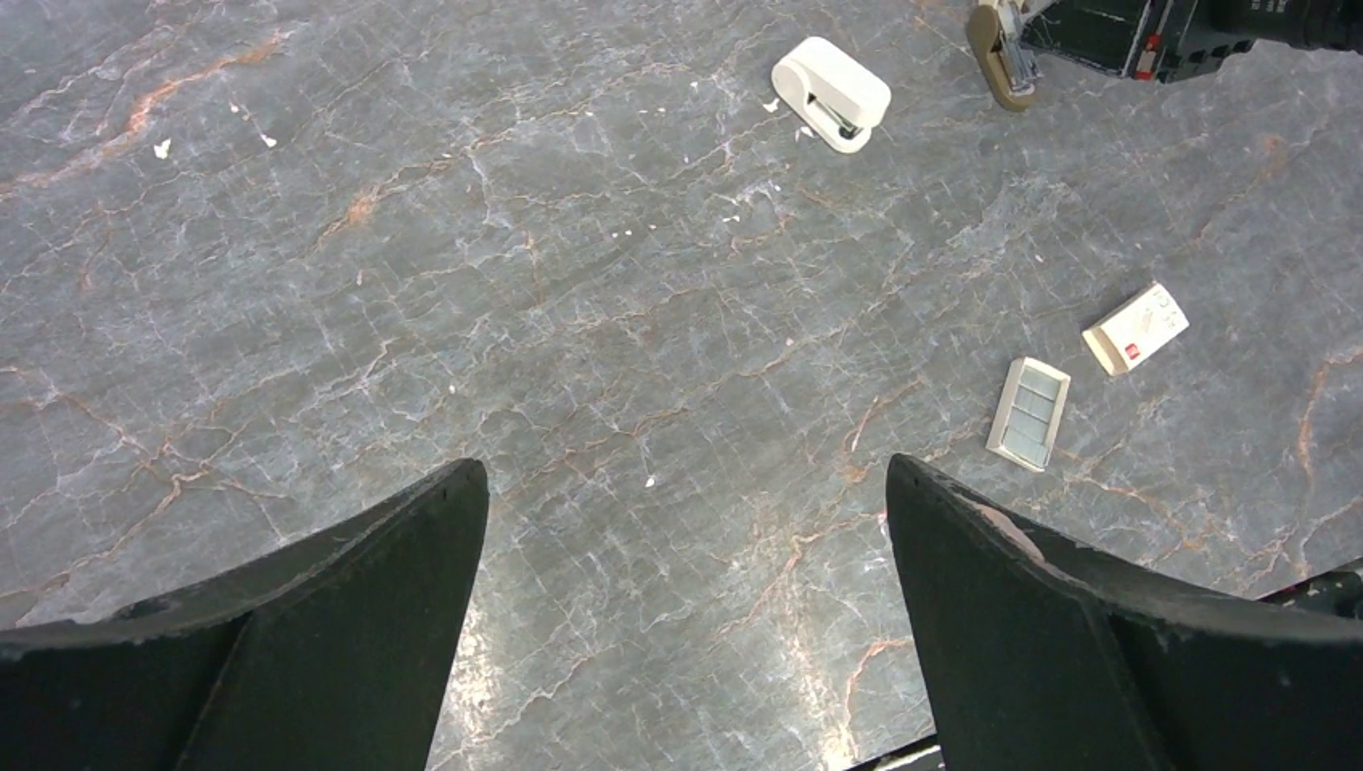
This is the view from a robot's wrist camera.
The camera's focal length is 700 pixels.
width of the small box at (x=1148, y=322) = 0.03m
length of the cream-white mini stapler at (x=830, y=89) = 0.06m
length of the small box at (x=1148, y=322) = 0.06m
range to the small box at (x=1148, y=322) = 0.40m
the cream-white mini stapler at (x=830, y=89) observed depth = 0.37m
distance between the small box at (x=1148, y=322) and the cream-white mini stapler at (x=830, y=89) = 0.23m
